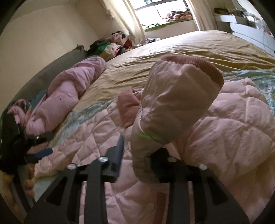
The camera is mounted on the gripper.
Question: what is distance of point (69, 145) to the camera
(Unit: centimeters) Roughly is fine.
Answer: around 32 cm

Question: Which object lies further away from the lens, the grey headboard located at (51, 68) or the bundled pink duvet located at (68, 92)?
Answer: the grey headboard

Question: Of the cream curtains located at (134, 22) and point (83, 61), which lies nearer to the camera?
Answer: point (83, 61)

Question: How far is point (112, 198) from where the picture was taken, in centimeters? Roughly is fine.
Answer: around 14 cm

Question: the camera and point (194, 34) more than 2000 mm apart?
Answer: no

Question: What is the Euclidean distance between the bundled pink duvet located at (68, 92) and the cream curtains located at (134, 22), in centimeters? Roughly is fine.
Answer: around 211 cm

